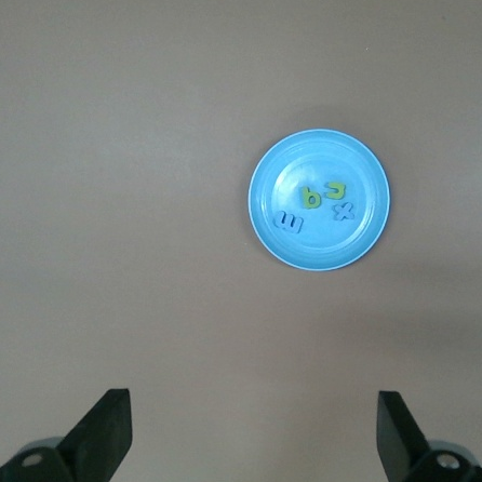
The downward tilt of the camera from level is 79°.
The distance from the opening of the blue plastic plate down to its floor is 0.015 m.
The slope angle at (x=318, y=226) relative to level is 1°.
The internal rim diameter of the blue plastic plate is 0.186 m.
